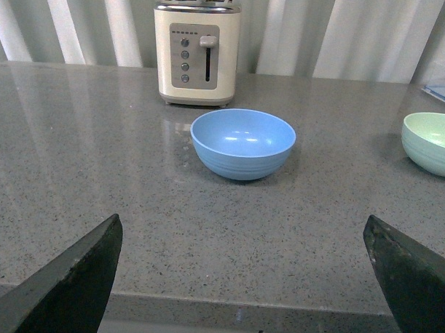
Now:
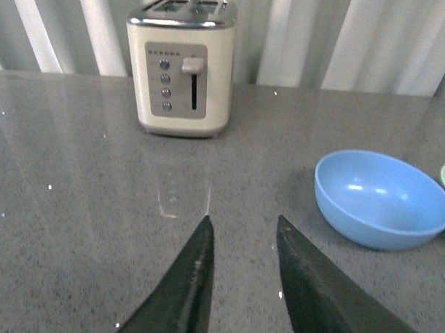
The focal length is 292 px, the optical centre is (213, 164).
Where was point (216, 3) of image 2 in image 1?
[223, 0]
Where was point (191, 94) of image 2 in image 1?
[206, 68]
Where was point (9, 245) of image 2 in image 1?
[68, 170]
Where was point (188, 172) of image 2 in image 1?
hidden
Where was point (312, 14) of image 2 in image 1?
[303, 11]
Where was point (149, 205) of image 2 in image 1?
[174, 149]
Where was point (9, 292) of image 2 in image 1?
[75, 195]
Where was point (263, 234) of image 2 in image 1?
hidden
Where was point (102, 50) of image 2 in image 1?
[122, 43]
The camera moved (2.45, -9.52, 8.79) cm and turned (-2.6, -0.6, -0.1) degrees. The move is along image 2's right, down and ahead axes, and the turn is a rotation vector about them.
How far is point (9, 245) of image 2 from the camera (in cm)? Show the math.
Match in image 1: (68, 170)
Lens distortion: small
With the camera's turn undone = (68, 170) rotated by (2.6, 0.6, 0.1) degrees = (72, 157)
Shift in y = 157 - 245 = -88 px
Pixels from centre = 157 - 164 = -7 px
Depth = (focal length * move down - pixels from centre * move ahead) / shift = (292 * (-9.52) - (-7) * 8.79) / (-88) = (-2779.84 - (-61.53)) / (-88) = -2718.31 / (-88) = 30.9 cm
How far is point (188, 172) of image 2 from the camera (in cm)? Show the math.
Match in image 1: hidden, so can't triangulate
Estimated depth ≈ 42.3 cm
